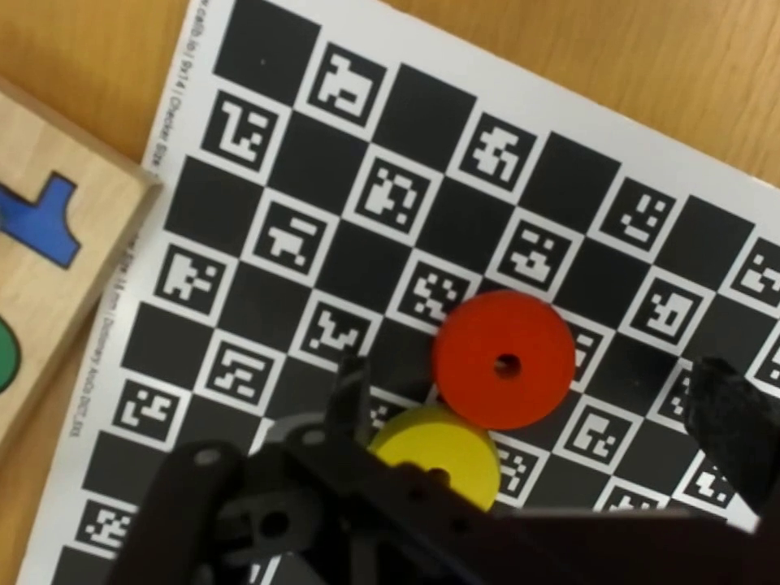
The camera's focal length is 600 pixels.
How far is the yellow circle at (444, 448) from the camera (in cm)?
16.3
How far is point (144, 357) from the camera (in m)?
0.158
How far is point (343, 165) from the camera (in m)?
0.146
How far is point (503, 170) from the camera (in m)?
0.148
